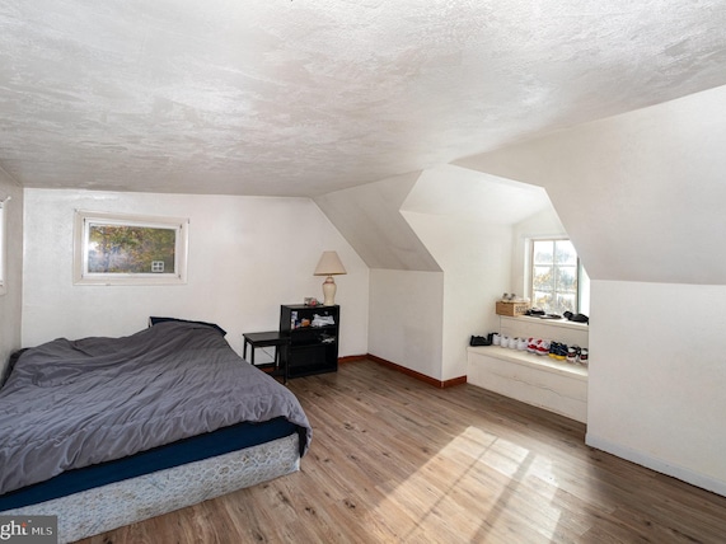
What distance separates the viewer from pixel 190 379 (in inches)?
118

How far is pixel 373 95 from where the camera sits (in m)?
1.65

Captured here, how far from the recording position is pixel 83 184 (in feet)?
11.9

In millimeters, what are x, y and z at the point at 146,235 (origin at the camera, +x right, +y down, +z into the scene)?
(-2338, -393, 4222)

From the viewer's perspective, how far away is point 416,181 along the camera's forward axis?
3.39 metres

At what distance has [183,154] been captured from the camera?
258 centimetres

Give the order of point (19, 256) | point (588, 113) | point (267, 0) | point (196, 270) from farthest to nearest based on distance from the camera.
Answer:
point (196, 270) > point (19, 256) > point (588, 113) > point (267, 0)

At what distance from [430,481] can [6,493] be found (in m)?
2.27

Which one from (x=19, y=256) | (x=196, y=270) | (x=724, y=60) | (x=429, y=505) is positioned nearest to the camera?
(x=724, y=60)

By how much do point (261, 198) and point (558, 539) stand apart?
14.3ft

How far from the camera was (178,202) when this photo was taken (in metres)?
4.36

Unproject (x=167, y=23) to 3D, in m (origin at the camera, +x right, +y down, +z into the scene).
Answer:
(-0.56, -0.71, 1.11)

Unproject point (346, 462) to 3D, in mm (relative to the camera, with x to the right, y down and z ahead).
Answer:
(-116, 1389, 2787)

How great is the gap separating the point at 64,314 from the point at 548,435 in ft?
15.4

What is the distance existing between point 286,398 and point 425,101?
2102 millimetres

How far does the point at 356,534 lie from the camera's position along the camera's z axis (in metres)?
2.06

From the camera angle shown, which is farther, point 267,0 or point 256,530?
point 256,530

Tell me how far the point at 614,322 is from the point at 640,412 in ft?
2.24

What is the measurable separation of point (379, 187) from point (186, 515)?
3.02 metres

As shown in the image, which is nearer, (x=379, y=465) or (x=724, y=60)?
(x=724, y=60)

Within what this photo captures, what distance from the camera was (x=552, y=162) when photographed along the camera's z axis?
2.59 metres

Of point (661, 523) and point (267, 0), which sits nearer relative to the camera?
point (267, 0)

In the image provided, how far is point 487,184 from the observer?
3.82 meters
